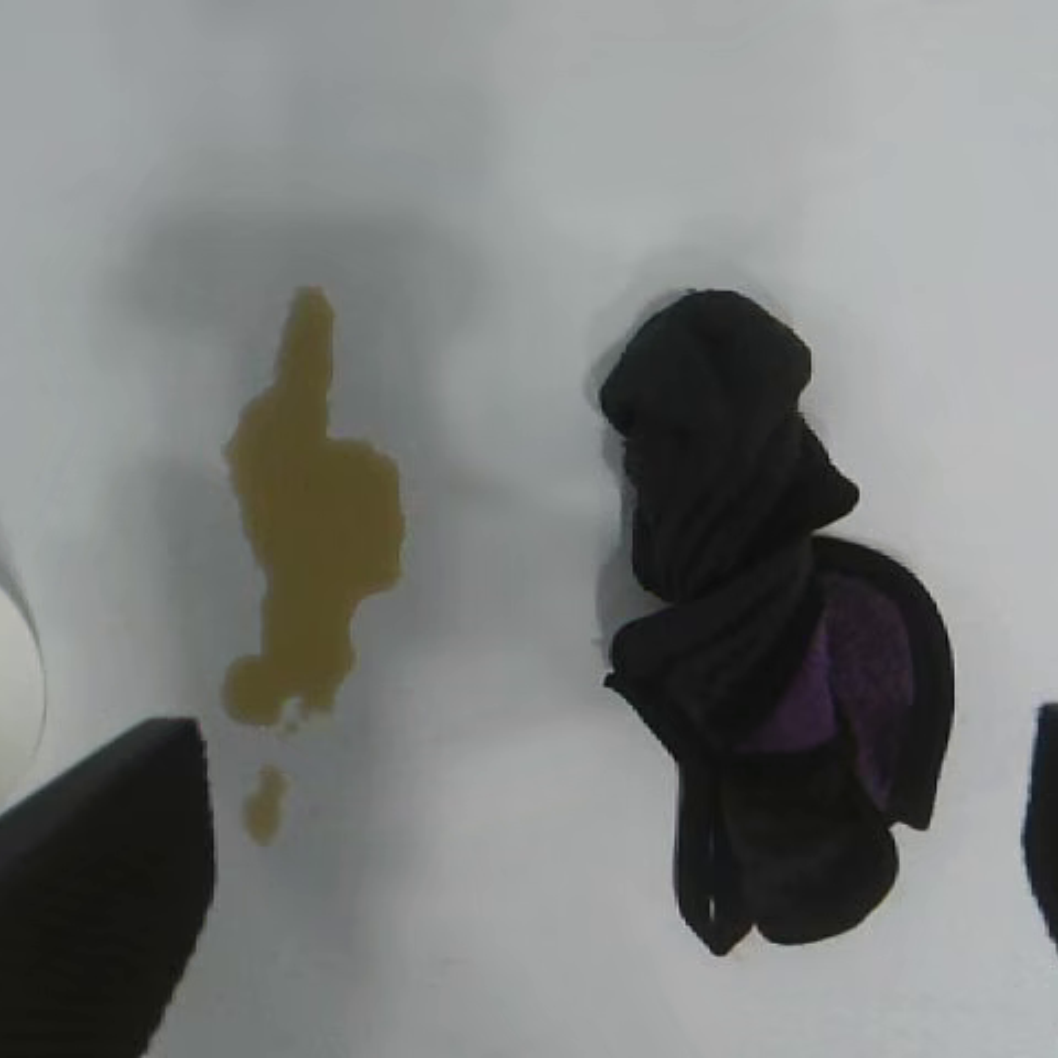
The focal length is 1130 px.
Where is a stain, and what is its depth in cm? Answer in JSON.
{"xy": [265, 803], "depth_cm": 28.6}
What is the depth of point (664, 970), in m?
0.26
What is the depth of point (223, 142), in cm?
30.7
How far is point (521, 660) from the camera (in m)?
0.28
